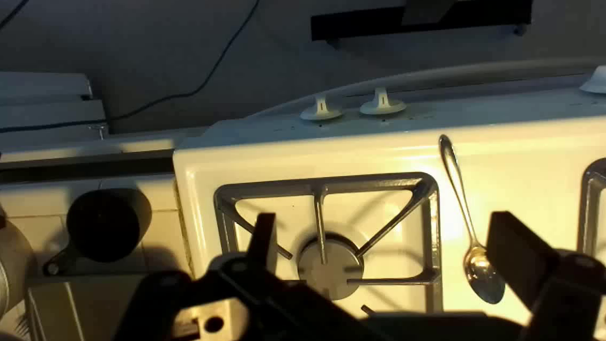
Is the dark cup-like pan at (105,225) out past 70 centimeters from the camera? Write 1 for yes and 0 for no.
0
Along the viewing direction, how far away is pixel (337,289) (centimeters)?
Around 47.6 centimeters
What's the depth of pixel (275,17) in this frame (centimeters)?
Around 129.1 centimeters
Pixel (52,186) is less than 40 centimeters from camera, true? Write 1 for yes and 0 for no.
0
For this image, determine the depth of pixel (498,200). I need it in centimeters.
Around 41.9 centimeters
